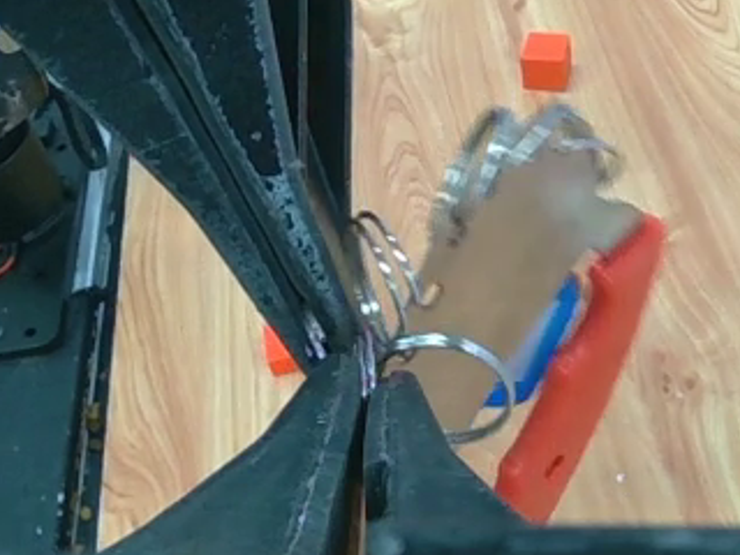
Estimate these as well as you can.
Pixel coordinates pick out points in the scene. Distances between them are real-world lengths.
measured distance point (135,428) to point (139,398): 0.017 m.
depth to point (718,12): 0.608 m.
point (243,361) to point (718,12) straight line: 0.365 m.
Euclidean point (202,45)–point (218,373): 0.372 m.
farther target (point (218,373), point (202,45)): Point (218,373).
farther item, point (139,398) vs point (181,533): Point (139,398).
